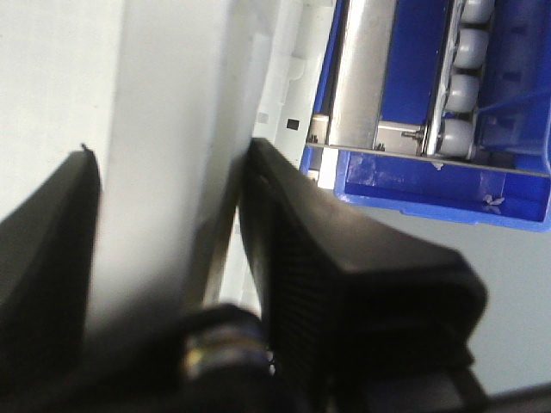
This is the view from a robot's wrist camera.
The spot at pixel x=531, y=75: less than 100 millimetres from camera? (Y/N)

N

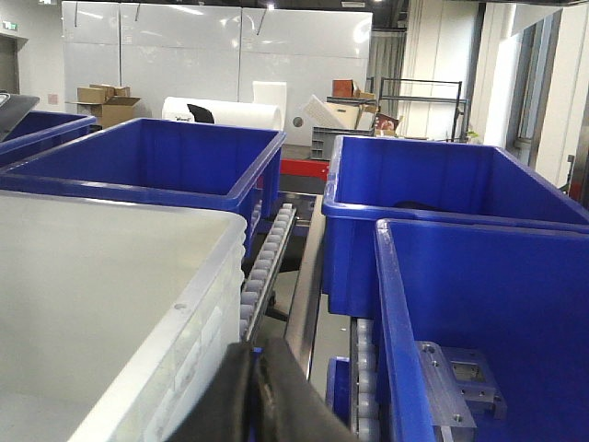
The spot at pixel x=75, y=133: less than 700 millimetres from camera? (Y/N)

N

